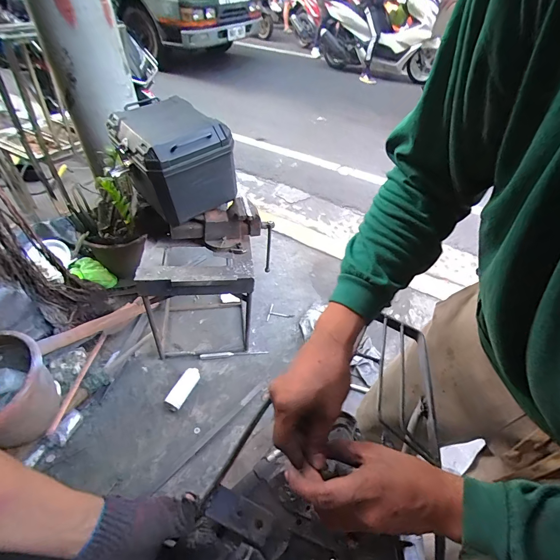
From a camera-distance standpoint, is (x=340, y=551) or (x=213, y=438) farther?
(x=213, y=438)

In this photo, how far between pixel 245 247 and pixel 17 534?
1000mm

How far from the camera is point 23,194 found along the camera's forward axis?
2.090 m

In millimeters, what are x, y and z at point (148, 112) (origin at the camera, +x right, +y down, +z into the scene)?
(-454, -579, 1111)

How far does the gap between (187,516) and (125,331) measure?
4.067ft

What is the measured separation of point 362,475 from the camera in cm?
29.6

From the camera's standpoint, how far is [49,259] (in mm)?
1257

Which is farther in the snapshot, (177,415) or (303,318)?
(303,318)

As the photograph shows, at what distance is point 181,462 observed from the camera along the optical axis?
1118 mm

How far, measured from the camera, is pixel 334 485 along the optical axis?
0.941 ft

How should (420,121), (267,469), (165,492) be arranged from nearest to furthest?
(420,121) → (267,469) → (165,492)

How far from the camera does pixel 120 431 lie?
1.179 meters

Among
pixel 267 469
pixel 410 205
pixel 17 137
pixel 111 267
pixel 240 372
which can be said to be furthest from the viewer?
pixel 17 137

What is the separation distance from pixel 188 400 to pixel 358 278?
1126mm

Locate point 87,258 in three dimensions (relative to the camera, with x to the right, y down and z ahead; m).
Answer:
(-0.940, -0.105, 1.568)

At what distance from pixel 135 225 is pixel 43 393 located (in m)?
0.743

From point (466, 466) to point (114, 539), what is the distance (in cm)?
65.6

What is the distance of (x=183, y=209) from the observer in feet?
3.582

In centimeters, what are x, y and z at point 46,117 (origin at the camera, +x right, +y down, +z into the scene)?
(-127.6, -89.1, 175.9)

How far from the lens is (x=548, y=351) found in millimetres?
261

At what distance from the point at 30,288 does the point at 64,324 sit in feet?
0.628

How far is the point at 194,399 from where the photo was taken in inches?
50.59

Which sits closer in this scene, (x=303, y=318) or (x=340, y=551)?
(x=340, y=551)
